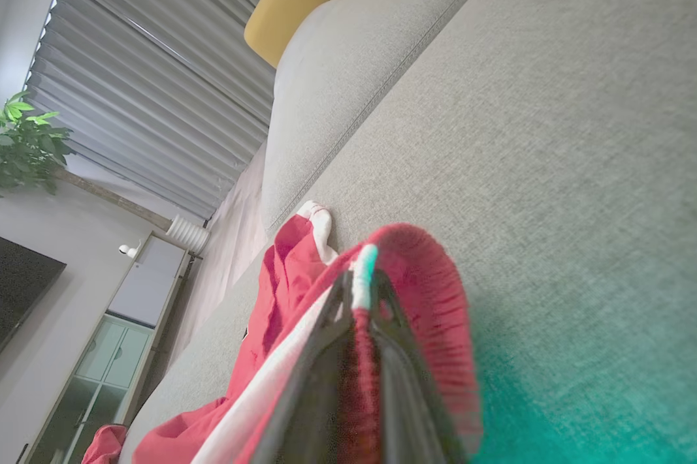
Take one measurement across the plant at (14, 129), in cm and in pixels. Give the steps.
Physical size ≈ 72.5 cm
Opposite edges: (12, 96), (18, 186)
Apparent size = √((18 − 12)² + (186 − 96)²) = 90 px
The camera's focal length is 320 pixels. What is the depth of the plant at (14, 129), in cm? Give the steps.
Depth = focal length × physical size / apparent size = 320 × 72.5 / 90 = 257.8 cm
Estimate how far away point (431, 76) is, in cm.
23.8
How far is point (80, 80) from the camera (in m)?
2.919
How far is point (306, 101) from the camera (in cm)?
62.1
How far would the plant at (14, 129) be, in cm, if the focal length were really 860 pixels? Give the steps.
Depth = focal length × physical size / apparent size = 860 × 72.5 / 90 = 692.8 cm
